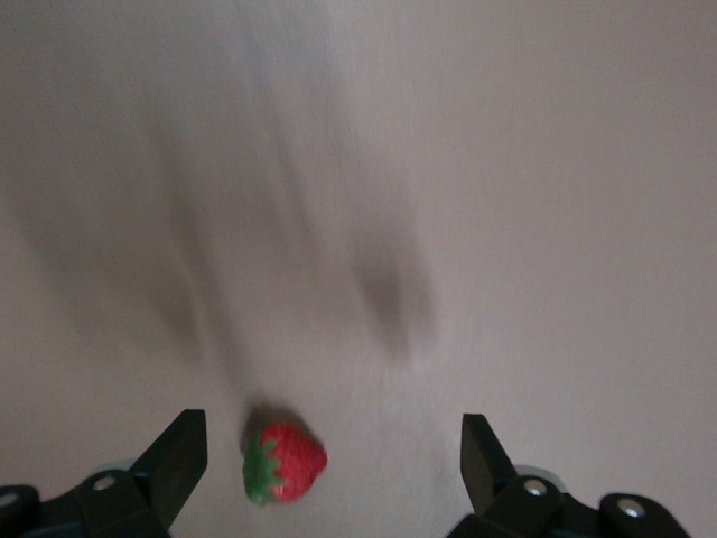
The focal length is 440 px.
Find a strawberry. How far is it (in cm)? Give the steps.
Position in the image: (285, 462)
Endpoints: (250, 443), (306, 491)
Size in the image = sqrt((306 - 250)^2 + (491 - 443)^2) = 74 px
Actual size ≈ 3.1 cm
Distance = focal length * actual size / size in the image = 440 * 3.1 / 74 = 18.4 cm
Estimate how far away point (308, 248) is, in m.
0.19
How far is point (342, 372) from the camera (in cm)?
19.5
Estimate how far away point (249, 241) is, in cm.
18.4
